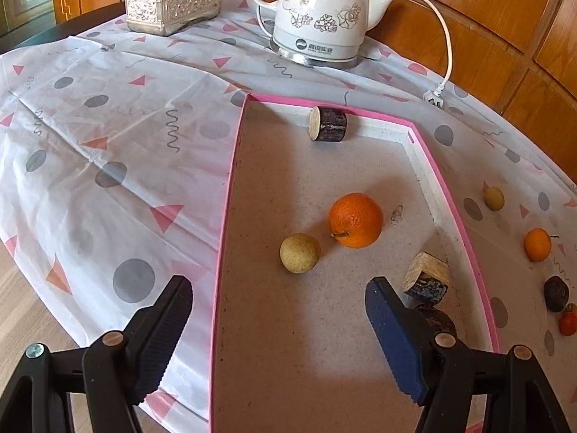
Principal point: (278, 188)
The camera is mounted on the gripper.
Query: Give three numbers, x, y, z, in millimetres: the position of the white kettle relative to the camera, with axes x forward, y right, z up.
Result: (343, 64, 267)
